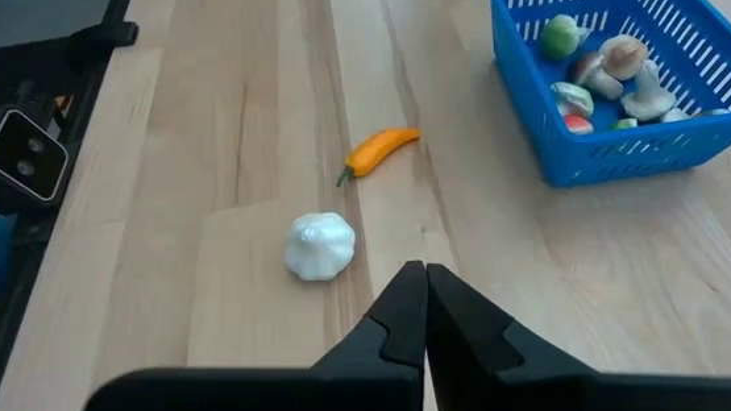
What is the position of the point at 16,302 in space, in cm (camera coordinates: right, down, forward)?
(-18.8, 5.2, 23.9)

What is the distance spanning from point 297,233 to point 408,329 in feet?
0.491

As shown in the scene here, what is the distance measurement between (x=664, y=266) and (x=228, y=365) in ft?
0.721

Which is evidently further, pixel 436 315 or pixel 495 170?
pixel 495 170

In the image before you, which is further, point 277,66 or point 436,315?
point 277,66

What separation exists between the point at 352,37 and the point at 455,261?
0.675 ft

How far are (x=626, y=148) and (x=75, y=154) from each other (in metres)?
0.333

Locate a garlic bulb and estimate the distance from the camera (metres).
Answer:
(320, 245), 0.209 metres

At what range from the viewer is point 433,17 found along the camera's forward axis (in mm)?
340

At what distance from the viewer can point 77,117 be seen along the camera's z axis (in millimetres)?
318

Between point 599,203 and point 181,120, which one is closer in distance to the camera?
point 599,203

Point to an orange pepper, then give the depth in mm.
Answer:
[376, 150], 255 mm

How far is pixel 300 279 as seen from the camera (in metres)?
0.226

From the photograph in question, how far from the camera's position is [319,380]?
3.5cm

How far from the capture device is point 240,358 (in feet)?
0.679

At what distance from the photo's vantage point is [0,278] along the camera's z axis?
25.3cm

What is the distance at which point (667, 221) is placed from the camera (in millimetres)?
220

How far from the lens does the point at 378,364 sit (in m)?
0.059

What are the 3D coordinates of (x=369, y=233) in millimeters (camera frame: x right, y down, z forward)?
(3, 16, 237)
